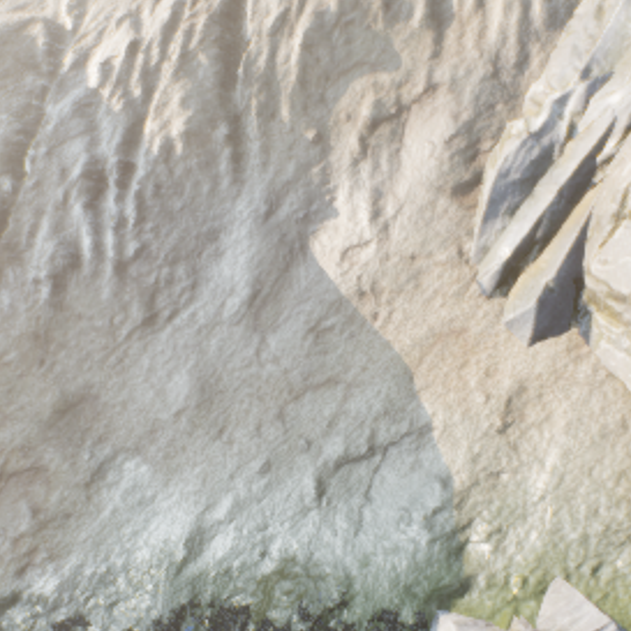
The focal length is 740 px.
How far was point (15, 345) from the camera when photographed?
91.4 feet

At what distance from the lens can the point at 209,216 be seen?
2852cm

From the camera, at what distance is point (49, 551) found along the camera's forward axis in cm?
2046

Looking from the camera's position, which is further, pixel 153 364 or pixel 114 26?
pixel 114 26

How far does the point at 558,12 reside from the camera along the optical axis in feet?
83.2

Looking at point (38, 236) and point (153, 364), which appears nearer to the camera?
point (153, 364)

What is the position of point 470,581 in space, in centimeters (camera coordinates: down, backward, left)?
(543, -1448, -311)

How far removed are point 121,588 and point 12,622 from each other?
11.0 ft

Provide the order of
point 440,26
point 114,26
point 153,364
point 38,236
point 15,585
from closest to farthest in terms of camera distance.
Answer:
point 15,585, point 153,364, point 440,26, point 38,236, point 114,26

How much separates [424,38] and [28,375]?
1891 centimetres

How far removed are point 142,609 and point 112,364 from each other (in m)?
10.1

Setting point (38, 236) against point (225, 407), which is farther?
point (38, 236)

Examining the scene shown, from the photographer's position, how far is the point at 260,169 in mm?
28826

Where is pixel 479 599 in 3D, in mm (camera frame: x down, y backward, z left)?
(5649, -14054, -3209)

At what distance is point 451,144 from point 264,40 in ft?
38.3

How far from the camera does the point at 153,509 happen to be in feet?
67.7

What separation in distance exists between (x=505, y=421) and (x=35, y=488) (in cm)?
1468

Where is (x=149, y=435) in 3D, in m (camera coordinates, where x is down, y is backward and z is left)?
(3.95, -23.11, 5.35)

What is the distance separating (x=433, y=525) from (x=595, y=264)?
24.0 ft

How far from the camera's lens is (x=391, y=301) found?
22202mm

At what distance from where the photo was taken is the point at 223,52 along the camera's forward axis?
33.8 m

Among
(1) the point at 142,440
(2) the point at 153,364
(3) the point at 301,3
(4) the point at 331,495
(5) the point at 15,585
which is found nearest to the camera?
(4) the point at 331,495

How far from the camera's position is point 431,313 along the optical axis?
21.1m
